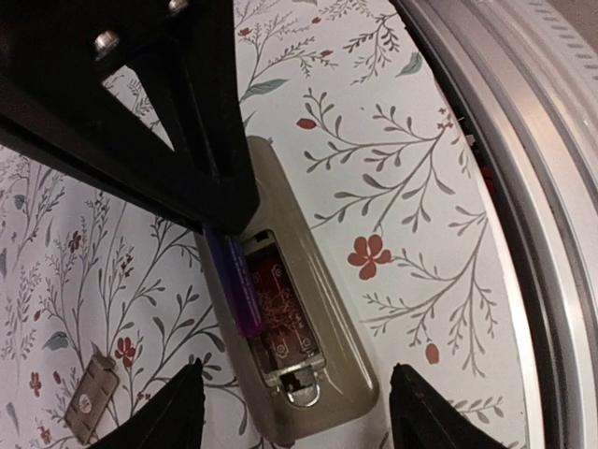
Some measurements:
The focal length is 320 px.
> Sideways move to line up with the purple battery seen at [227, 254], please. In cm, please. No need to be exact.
With respect to the gripper tips, the lateral displacement of the purple battery seen at [227, 254] is 2 centimeters to the left.
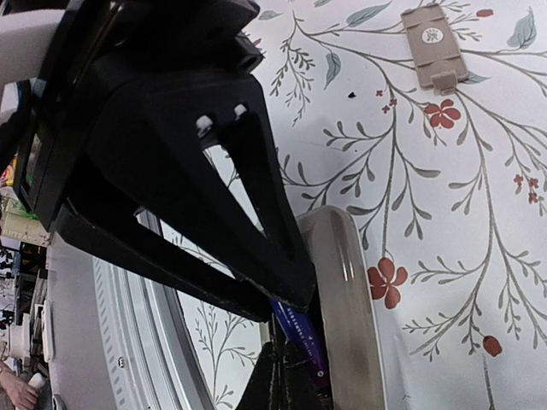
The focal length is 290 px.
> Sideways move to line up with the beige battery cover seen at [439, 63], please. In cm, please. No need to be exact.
With respect to the gripper tips, the lateral displacement of the beige battery cover seen at [439, 63] is 7 centimeters to the right.
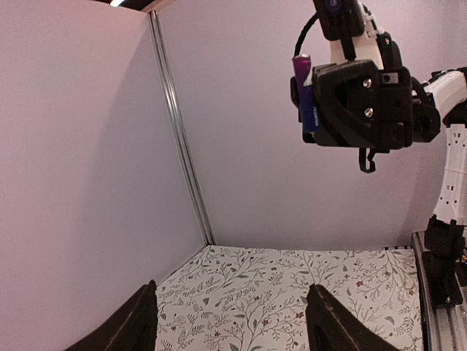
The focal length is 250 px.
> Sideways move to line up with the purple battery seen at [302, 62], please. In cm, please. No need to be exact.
With respect to the gripper tips, the lateral displacement of the purple battery seen at [302, 62] is 4 centimeters to the right.
